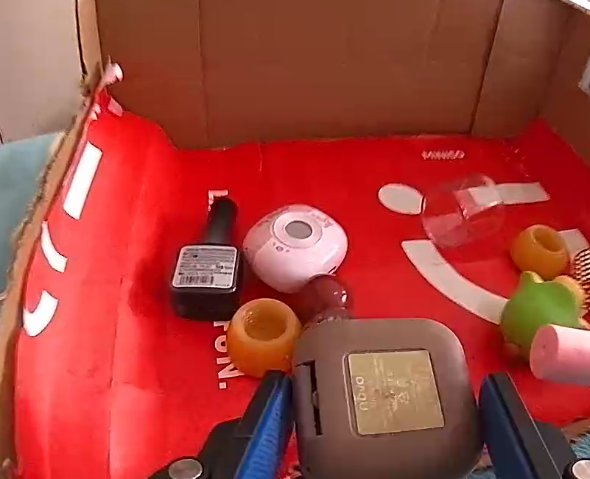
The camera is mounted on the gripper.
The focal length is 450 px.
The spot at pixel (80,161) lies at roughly 239 millimeters from the camera.
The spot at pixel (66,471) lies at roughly 136 millimeters from the camera.
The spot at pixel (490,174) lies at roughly 325 millimeters from the camera.
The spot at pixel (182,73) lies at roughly 293 millimeters from the camera.
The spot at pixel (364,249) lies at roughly 256 millimeters from the camera.
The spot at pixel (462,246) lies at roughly 261 millimeters from the camera.
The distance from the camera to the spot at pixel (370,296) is 229 millimeters.
